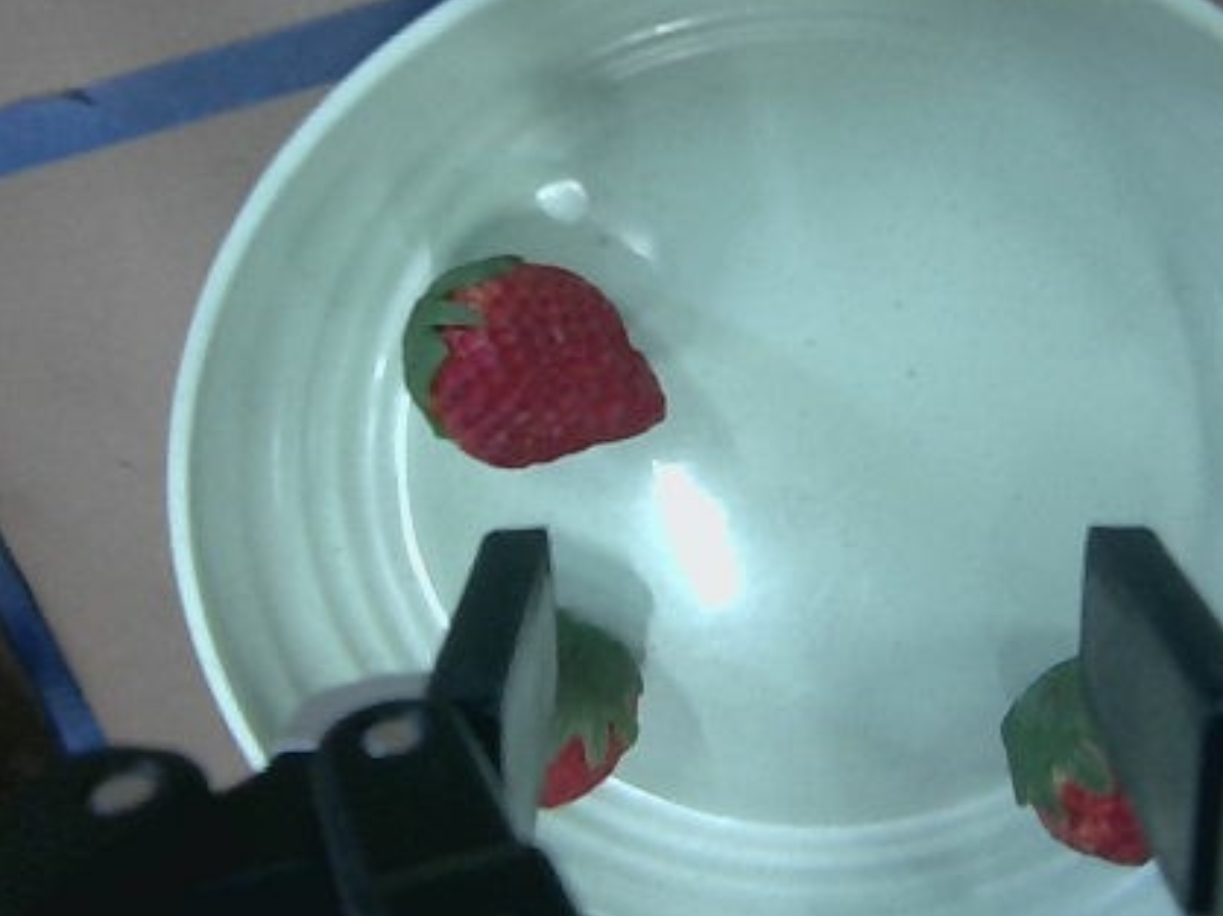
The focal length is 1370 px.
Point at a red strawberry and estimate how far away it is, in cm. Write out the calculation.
Position in the image: (528, 370)
Edge pixels: (412, 389), (625, 327)
Size in pixels = √((625 - 412)² + (389 - 327)²) = 222 px
Physical size ≈ 3.1 cm
Distance from the camera = focal length · physical size / size in pixels = 1370 · 3.1 / 222 = 19.1 cm
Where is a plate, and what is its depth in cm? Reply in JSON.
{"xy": [987, 253], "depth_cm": 21.0}
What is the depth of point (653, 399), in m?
0.200
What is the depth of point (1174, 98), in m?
0.189
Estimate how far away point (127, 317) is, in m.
0.222
